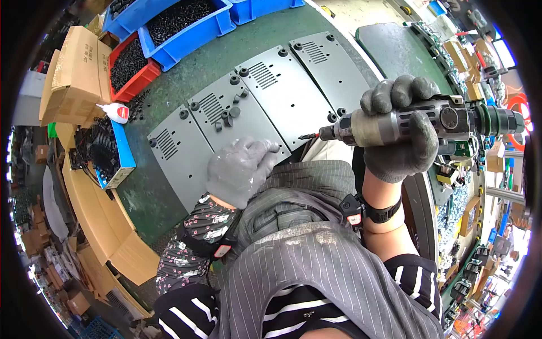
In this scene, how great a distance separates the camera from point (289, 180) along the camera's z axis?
1.607 ft

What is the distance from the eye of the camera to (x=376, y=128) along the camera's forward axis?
13.8 cm

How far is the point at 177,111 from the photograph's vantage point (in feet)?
0.967

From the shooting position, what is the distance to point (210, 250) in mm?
279

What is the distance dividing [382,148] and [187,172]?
318 millimetres

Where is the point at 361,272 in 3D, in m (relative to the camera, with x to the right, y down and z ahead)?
(0.119, 0.131, 0.183)

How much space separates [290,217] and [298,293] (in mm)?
178

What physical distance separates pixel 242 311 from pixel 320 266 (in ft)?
0.388

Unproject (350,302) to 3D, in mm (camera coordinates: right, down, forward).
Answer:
(92, 150, 147)

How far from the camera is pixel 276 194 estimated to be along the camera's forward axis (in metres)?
0.408

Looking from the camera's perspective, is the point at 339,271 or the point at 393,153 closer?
the point at 393,153

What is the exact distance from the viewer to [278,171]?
496mm

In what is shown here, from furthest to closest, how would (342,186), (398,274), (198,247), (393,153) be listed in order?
(342,186)
(198,247)
(398,274)
(393,153)

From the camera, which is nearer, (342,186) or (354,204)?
(354,204)

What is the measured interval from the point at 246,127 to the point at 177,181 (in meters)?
0.171

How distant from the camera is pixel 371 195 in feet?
0.745

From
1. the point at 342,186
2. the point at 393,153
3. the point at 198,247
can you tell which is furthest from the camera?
the point at 342,186

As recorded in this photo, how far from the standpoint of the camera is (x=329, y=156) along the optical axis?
18.99 inches

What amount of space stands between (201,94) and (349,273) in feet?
1.285

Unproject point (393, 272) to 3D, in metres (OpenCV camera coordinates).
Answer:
(0.175, 0.142, 0.176)

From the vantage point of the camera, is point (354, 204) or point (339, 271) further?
point (354, 204)

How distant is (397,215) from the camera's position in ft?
0.806

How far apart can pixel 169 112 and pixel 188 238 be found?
0.258 m
